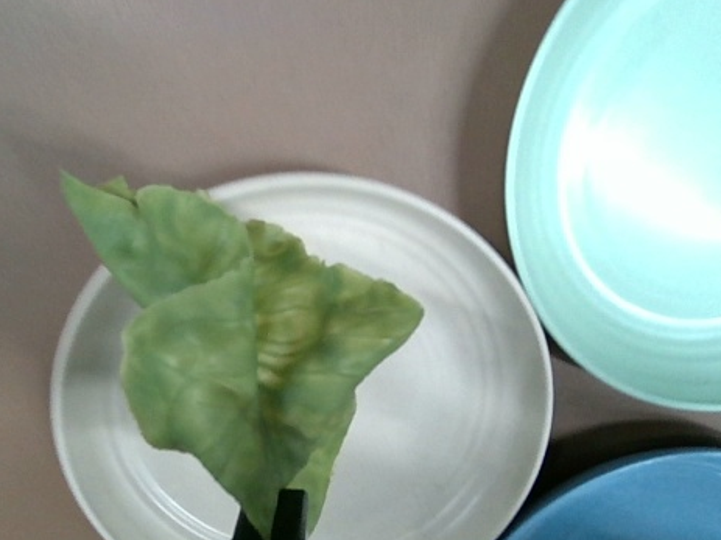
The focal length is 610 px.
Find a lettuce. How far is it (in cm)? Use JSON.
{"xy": [254, 343], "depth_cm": 15.1}
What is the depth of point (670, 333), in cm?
25.0
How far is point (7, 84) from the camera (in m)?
0.220
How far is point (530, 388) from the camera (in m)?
0.243
